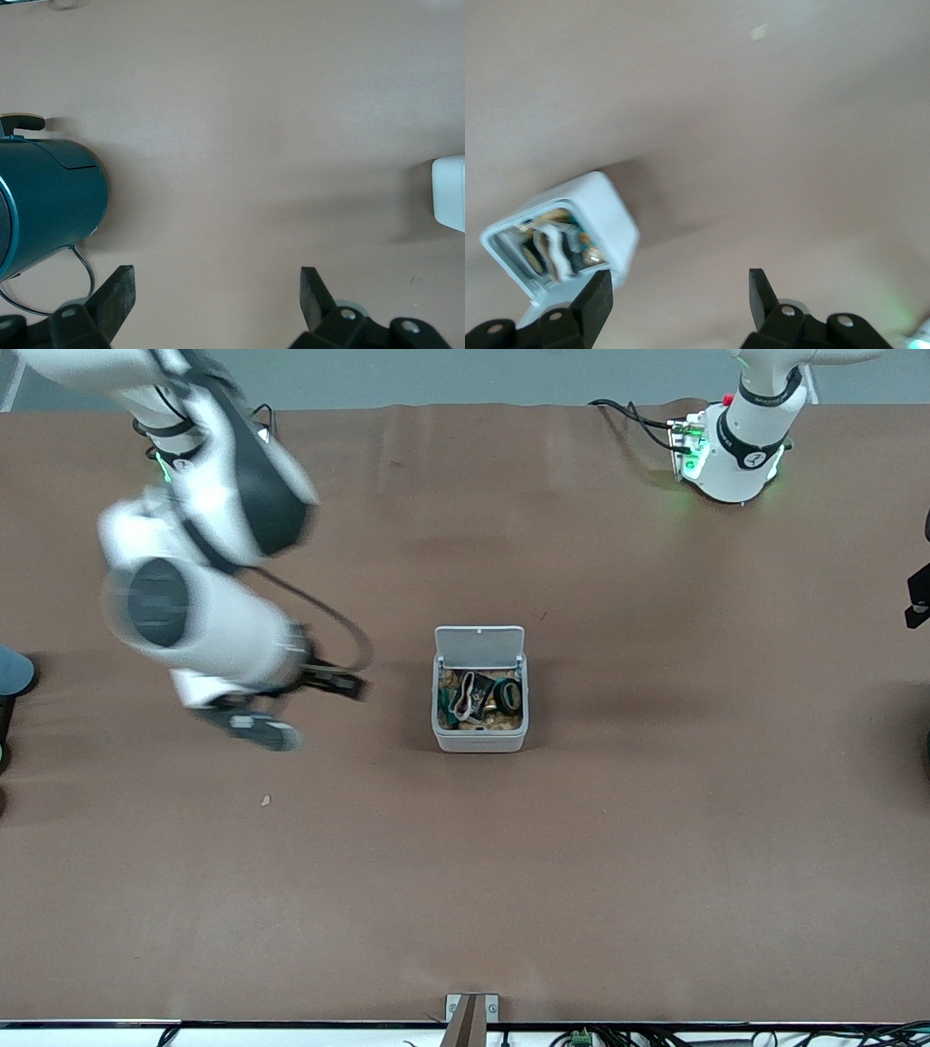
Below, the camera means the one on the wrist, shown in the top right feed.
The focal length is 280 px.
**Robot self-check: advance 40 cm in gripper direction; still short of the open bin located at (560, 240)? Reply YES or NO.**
NO

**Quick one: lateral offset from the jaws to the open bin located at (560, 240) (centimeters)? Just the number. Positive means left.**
17.7

